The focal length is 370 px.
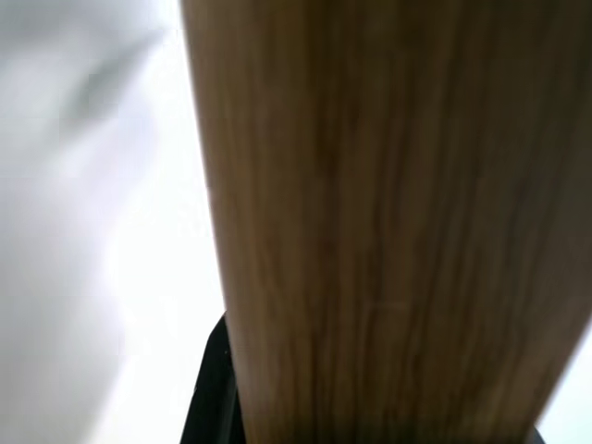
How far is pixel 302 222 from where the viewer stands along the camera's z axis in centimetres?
5.3

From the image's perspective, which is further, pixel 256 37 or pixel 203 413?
pixel 203 413

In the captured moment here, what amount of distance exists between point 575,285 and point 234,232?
0.050 metres

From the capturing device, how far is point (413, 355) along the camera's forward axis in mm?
58

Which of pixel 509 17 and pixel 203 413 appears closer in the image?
pixel 509 17

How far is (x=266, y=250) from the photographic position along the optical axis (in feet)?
0.183

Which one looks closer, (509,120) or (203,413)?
(509,120)

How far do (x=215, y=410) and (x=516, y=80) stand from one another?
0.226 feet

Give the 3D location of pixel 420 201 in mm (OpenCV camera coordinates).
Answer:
(17, -3, 49)

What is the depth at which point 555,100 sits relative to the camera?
42 mm

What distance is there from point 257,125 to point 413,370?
0.045 metres

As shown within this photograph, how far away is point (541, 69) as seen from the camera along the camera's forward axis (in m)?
0.041

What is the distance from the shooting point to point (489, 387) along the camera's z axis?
5.9cm

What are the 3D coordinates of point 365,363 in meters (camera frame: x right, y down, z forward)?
(0.012, 0.024, 0.061)

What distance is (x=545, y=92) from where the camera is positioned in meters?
0.042

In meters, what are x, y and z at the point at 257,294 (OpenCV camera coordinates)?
(-0.005, 0.011, 0.057)

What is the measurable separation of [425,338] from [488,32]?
42 mm

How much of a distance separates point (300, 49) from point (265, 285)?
0.034m

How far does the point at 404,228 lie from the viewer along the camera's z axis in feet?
0.166

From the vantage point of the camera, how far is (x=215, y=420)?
0.212 ft
